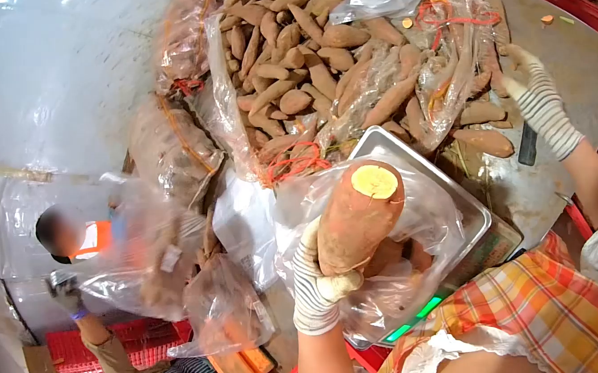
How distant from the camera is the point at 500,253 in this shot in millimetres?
353

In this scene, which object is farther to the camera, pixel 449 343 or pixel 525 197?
pixel 525 197

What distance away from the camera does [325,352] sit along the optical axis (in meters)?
0.310

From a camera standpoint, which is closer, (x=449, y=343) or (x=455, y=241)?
(x=449, y=343)

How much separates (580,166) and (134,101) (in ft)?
5.879

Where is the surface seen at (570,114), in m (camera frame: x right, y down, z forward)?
(0.472, -0.127, 0.290)

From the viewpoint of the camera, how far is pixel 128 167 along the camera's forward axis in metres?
1.517

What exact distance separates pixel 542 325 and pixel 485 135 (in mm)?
348

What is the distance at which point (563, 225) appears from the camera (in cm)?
74.9

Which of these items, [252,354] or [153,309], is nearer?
[153,309]

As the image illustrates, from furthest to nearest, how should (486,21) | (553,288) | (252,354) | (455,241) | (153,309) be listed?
(252,354) > (153,309) > (486,21) > (455,241) > (553,288)

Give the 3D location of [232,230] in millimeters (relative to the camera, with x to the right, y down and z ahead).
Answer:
(-214, 139, 850)

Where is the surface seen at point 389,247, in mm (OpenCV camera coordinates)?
(131, 92, 383)

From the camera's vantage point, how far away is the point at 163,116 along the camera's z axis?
92.2cm

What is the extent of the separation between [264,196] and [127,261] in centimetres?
114.2

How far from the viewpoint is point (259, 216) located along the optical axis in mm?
790

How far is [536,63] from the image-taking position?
22.9cm

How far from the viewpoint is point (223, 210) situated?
86.1 cm

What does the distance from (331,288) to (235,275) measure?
0.621 m

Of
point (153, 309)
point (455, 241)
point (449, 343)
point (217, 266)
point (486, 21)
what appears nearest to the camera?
point (449, 343)

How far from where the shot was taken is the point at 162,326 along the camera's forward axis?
2259mm

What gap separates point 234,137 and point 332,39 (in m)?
0.352

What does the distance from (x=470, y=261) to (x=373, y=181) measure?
0.999 feet
